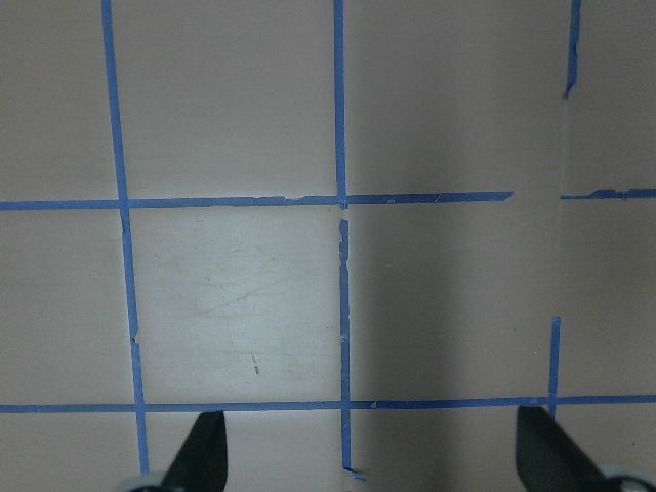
[request] How far is the spot at pixel (499, 440) from where the picture was taken? (in cm) Tell me briefly.
[reply] Close to 56.3 centimetres.
[request] Camera distance of the spot at pixel (616, 120)? (in cm) Tell me briefly.
[reply] It's about 50.6 centimetres away.
[request] Guess how far the spot at pixel (54, 260) is from the lens. (in cm) Tell me briefly.
[reply] 53.1 centimetres, roughly.
[request] Compute the depth of the spot at pixel (632, 176) in camera coordinates. (in cm) Tell me briefly.
[reply] The depth is 51.6 centimetres.
